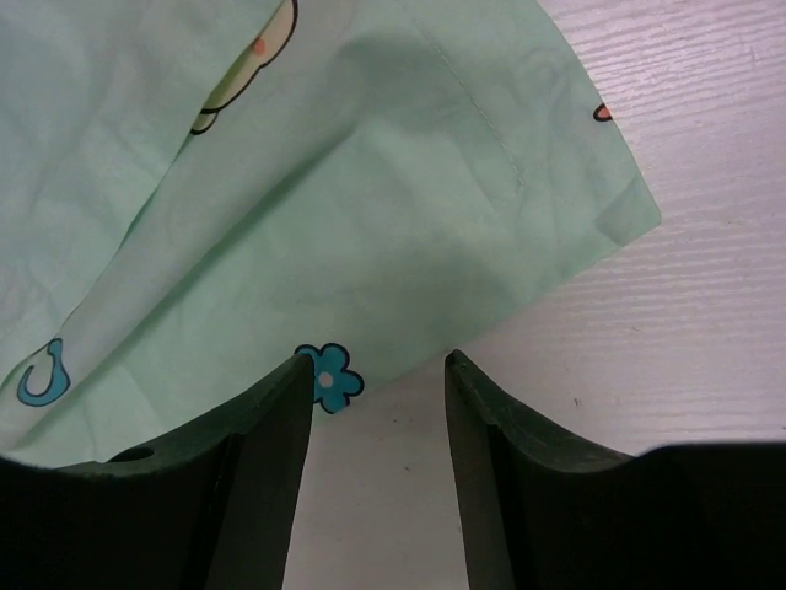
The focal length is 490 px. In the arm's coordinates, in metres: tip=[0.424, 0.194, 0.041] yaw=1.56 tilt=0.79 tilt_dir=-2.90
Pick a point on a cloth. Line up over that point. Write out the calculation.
Cloth: at (399, 169)
Going straight down, the gripper lands at: (386, 354)
Offset right in the picture ≈ 0.006 m
Offset up in the picture ≈ 0.058 m
Picture right, in the arm's axes = (cos(yaw), sin(yaw)) = (cos(1.56), sin(1.56)) = (0.011, 1.000)
Picture up, in the arm's axes = (-sin(yaw), cos(yaw)) = (-1.000, 0.011)
Move = offset right · picture right + offset up · picture up = 0.006 · (0.011, 1.000) + 0.058 · (-1.000, 0.011) = (-0.058, 0.007) m
New position = tip + move = (0.424, 0.194) + (-0.058, 0.007) = (0.366, 0.201) m
Length of the move = √((-0.058)² + 0.007²) = 0.058 m
Lined up before moving (within 0.02 m)? 0.058 ≥ 0.02, so no
